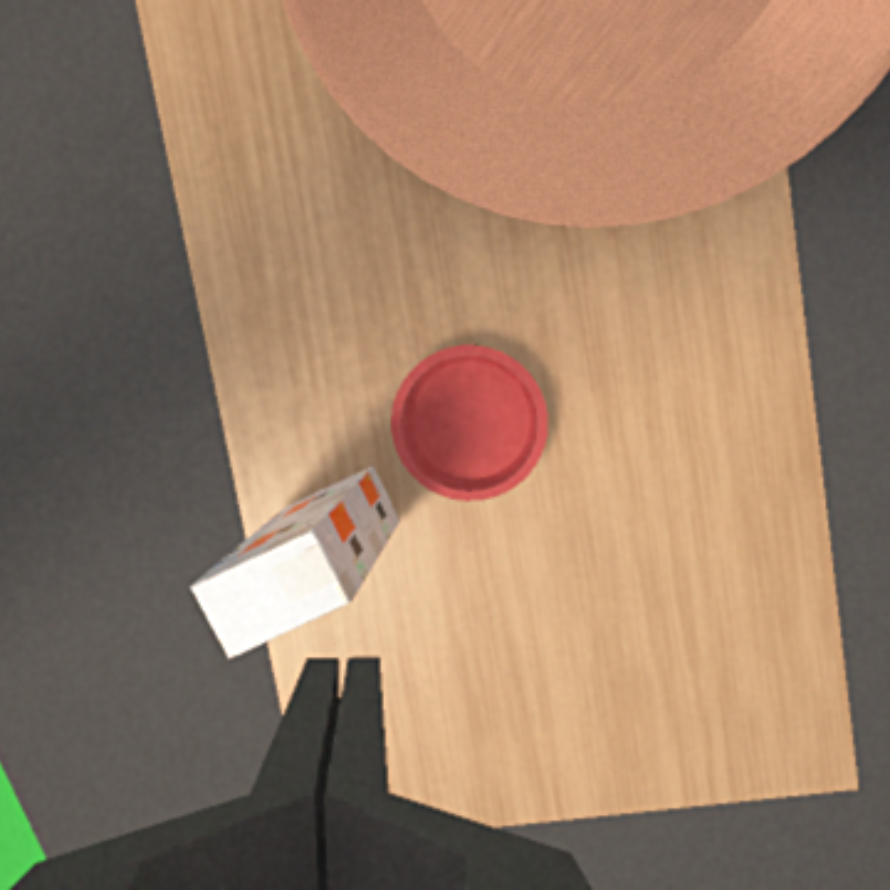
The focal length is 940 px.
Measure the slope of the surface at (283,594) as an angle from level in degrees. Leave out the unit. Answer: 0
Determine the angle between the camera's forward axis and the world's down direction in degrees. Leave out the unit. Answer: 11
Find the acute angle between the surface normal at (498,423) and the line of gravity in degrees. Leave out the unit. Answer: 0
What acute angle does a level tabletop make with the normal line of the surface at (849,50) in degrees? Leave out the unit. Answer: 66
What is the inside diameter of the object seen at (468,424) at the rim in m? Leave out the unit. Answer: 0.06
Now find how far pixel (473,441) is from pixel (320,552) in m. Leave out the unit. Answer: 0.12
